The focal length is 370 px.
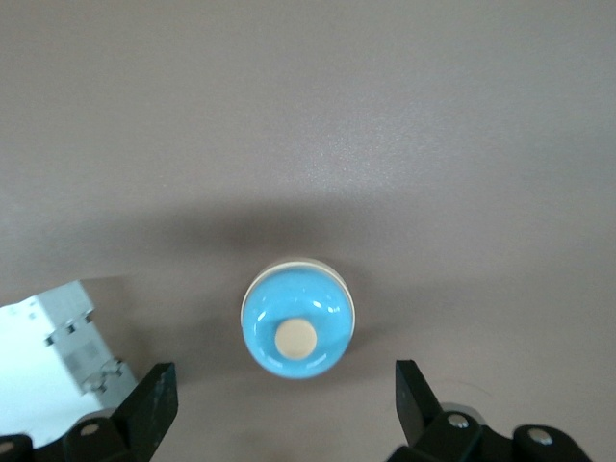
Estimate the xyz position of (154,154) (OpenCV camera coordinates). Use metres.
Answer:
(-0.087, -0.044, 0.208)

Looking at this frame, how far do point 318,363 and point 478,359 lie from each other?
102 millimetres

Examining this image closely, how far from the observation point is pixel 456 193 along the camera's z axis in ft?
0.692

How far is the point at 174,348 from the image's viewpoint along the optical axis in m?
0.220

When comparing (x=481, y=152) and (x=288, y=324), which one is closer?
(x=288, y=324)

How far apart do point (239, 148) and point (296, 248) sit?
65mm

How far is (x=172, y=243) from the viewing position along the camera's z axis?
213 millimetres

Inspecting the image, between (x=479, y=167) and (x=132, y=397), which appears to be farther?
(x=479, y=167)

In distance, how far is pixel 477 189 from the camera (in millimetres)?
211

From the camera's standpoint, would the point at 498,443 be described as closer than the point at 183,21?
Yes

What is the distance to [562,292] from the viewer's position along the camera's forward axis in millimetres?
217

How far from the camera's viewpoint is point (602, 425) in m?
0.225

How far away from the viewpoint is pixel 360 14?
0.660 ft

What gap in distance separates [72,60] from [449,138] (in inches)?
8.39

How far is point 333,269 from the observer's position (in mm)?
214

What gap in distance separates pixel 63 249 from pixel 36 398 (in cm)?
7.9

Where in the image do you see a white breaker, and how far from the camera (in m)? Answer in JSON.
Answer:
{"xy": [48, 346], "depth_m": 0.185}

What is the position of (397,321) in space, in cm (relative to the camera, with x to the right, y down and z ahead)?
(5.2, 5.3, 21.9)
